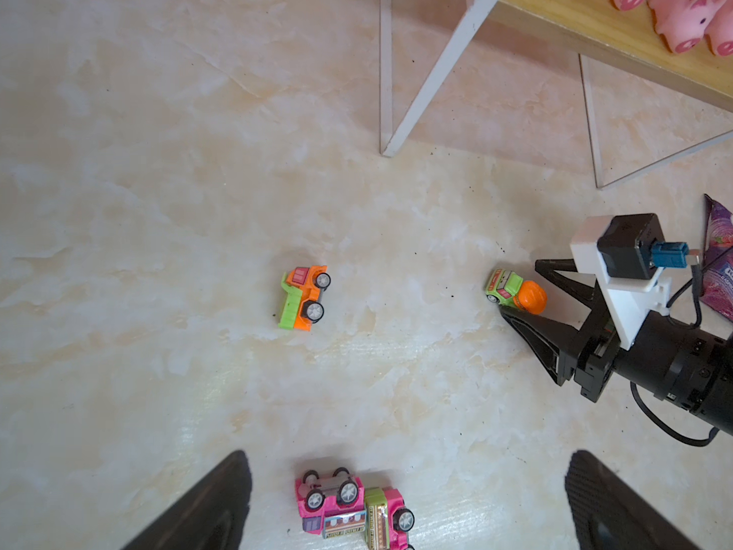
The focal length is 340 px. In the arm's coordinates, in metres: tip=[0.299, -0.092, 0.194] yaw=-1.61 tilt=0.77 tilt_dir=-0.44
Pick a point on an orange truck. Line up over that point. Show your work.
Orange truck: pixel (304, 297)
Where the gripper would land: (323, 397)
Offset right in the picture: about -0.021 m
Offset up in the picture: about 0.068 m
Picture right, in the arm's axes = (cos(yaw), sin(yaw)) = (cos(-1.61), sin(-1.61)) = (-0.039, -0.999)
Picture up, in the arm's axes = (-sin(yaw), cos(yaw)) = (0.999, -0.039)
Move = offset right * picture right + offset up * picture up = -0.021 * (-0.039, -0.999) + 0.068 * (0.999, -0.039) = (0.069, 0.018) m
New position = tip + move = (0.299, -0.092) + (0.069, 0.018) = (0.368, -0.074) m
Distance to move = sqrt(0.069^2 + 0.018^2) = 0.071 m
Lined up already (within 0.02 m)? 0.071 >= 0.02, so no
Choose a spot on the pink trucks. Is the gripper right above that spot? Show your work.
Pink trucks: pixel (353, 511)
Where the gripper would land: (323, 397)
Offset right in the picture: about 0.021 m
Offset up in the picture: about -0.070 m
Picture right, in the arm's axes = (cos(yaw), sin(yaw)) = (cos(-1.61), sin(-1.61)) = (-0.039, -0.999)
Picture up, in the arm's axes = (-sin(yaw), cos(yaw)) = (0.999, -0.039)
Move = offset right * picture right + offset up * picture up = 0.021 * (-0.039, -0.999) + (-0.070) * (0.999, -0.039) = (-0.071, -0.018) m
New position = tip + move = (0.299, -0.092) + (-0.071, -0.018) = (0.228, -0.110) m
Distance to move = sqrt((-0.071)^2 + (-0.018)^2) = 0.073 m
Lined up (within 0.02 m)? 0.073 >= 0.02, so no
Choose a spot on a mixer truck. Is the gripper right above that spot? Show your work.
Mixer truck: pixel (515, 292)
Where the gripper would land: (323, 397)
Offset right in the picture: about 0.169 m
Offset up in the picture: about 0.083 m
Picture right, in the arm's axes = (cos(yaw), sin(yaw)) = (cos(-1.61), sin(-1.61)) = (-0.039, -0.999)
Picture up, in the arm's axes = (-sin(yaw), cos(yaw)) = (0.999, -0.039)
Move = offset right * picture right + offset up * picture up = 0.169 * (-0.039, -0.999) + 0.083 * (0.999, -0.039) = (0.076, -0.172) m
New position = tip + move = (0.299, -0.092) + (0.076, -0.172) = (0.375, -0.264) m
Distance to move = sqrt(0.076^2 + (-0.172)^2) = 0.188 m
Lined up (within 0.02 m)? 0.188 >= 0.02, so no
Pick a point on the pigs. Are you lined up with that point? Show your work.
Pigs: pixel (677, 11)
Where the gripper would land: (323, 397)
Offset right in the picture: about 0.189 m
Offset up in the picture: about 0.230 m
Picture right, in the arm's axes = (cos(yaw), sin(yaw)) = (cos(-1.61), sin(-1.61)) = (-0.039, -0.999)
Picture up, in the arm's axes = (-sin(yaw), cos(yaw)) = (0.999, -0.039)
Move = offset right * picture right + offset up * picture up = 0.189 * (-0.039, -0.999) + 0.230 * (0.999, -0.039) = (0.222, -0.198) m
New position = tip + move = (0.299, -0.092) + (0.222, -0.198) = (0.521, -0.290) m
Distance to move = sqrt(0.222^2 + (-0.198)^2) = 0.297 m
Lined up (within 0.02 m)? 0.297 >= 0.02, so no
